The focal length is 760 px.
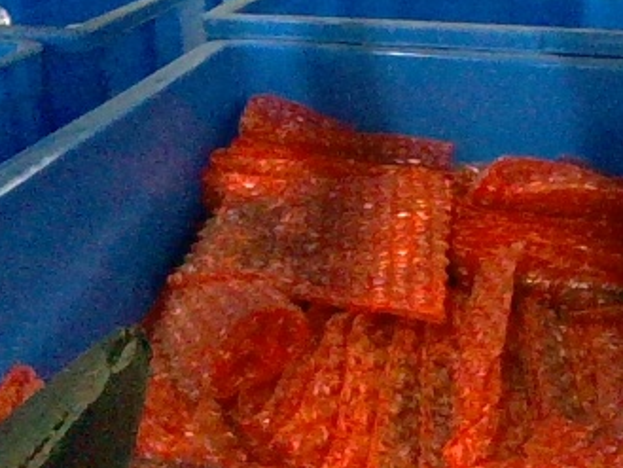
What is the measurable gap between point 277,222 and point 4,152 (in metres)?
0.191

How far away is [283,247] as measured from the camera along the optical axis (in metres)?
0.403

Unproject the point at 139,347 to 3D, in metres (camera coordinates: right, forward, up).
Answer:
(-0.022, 0.099, -0.014)

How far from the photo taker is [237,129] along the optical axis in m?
0.529

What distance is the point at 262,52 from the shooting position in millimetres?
517

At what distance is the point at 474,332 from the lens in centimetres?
34.0

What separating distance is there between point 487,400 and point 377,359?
0.176 feet

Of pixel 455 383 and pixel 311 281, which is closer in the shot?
pixel 455 383

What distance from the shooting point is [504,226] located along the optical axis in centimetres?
41.3

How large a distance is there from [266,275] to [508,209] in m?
0.145

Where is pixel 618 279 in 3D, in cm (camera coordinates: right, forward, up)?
(16.4, 39.5, -2.5)

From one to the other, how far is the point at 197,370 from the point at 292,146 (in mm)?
201

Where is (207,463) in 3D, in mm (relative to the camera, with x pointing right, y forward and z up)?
(-34, 265, -76)

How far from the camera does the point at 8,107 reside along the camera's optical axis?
490mm

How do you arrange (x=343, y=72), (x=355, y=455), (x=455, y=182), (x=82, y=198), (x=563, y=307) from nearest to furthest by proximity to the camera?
(x=355, y=455), (x=82, y=198), (x=563, y=307), (x=455, y=182), (x=343, y=72)

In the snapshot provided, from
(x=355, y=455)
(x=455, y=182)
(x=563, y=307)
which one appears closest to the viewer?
(x=355, y=455)

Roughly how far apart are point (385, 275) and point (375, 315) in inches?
0.89

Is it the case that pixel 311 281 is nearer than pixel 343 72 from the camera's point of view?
Yes

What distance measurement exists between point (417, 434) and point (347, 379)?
0.039m

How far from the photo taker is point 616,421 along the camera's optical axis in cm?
30.7

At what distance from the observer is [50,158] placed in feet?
1.053

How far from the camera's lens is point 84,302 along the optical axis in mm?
352

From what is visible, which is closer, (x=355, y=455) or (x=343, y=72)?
(x=355, y=455)
